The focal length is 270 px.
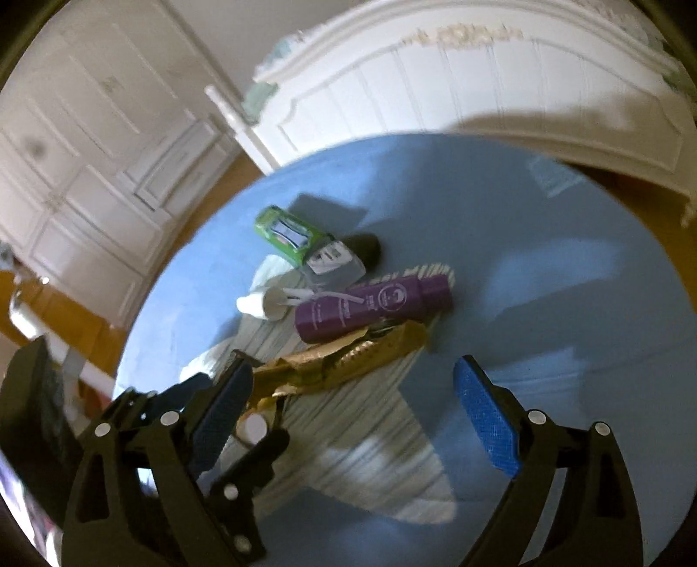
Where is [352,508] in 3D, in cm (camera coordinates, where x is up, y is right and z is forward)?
(-10.8, 0.1, 10.3)

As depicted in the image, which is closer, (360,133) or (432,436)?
(432,436)

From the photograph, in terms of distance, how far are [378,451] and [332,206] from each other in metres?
0.175

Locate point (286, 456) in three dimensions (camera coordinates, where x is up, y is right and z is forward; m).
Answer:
(-0.094, -0.036, 0.129)

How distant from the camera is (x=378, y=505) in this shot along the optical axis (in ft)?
0.326

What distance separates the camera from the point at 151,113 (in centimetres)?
125.2

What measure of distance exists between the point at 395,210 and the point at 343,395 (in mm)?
123

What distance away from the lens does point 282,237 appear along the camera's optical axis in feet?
0.618

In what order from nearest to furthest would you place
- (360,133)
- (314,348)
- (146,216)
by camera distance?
(314,348) → (360,133) → (146,216)

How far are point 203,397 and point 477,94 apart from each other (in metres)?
0.855

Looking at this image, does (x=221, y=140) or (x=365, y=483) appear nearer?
(x=365, y=483)

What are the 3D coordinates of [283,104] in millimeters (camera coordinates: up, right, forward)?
(673, -240, 781)

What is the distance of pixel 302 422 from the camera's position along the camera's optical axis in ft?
0.449

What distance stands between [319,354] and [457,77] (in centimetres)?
79.0

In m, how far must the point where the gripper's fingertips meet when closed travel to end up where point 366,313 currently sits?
0.027

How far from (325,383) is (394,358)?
39 mm

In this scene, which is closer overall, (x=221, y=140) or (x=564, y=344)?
(x=564, y=344)

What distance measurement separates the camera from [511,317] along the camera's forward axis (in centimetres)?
11.5

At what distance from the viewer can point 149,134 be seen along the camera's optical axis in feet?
4.280

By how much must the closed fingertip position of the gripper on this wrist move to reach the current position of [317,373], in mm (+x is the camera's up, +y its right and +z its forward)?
(-5, -18, 4)

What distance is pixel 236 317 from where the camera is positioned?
0.197m

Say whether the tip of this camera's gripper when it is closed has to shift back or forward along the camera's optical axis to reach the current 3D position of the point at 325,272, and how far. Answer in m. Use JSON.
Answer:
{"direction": "forward", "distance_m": 0.026}

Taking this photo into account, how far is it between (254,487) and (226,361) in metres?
0.104

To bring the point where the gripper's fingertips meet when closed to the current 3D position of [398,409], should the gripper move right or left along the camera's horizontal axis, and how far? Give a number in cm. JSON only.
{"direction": "right", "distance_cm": 2.2}

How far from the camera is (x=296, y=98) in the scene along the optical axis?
74.7cm

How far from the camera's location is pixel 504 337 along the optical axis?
11.3 centimetres

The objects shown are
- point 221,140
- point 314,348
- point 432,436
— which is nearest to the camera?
point 432,436
